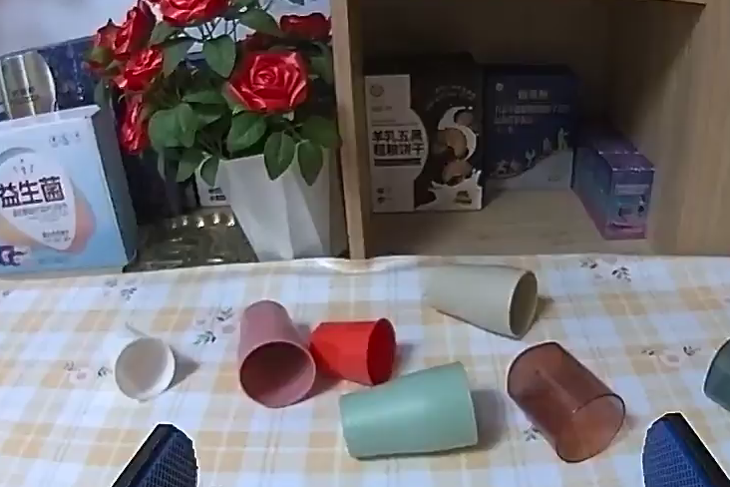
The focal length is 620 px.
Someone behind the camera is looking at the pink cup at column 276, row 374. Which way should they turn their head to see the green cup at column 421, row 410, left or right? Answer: right
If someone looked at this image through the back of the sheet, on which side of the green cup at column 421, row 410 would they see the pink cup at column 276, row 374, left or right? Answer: right
